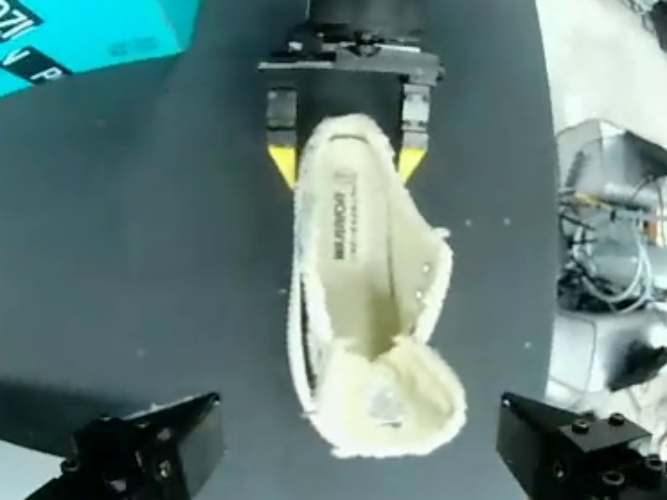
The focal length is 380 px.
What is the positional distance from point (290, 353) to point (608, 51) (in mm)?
1917

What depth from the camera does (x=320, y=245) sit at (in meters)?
0.295

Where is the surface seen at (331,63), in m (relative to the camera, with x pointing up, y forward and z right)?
(0.130, 0.244, -0.003)

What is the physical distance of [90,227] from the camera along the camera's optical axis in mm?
287

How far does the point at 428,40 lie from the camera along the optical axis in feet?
1.077

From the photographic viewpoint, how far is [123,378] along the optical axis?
0.290m

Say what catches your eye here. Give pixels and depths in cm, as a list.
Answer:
- shoe [356, 277]: 29.6 cm

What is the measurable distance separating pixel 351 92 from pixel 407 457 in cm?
34.6

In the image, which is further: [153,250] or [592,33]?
[592,33]

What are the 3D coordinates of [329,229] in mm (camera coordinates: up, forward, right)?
(16, 296, -3)

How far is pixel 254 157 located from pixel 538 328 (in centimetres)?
32.0

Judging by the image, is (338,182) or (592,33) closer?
(338,182)

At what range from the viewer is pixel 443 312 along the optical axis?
329 millimetres

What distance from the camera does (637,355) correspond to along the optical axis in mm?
846

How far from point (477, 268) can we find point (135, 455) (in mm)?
323

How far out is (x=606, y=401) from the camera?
4.027ft

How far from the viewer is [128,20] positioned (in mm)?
226
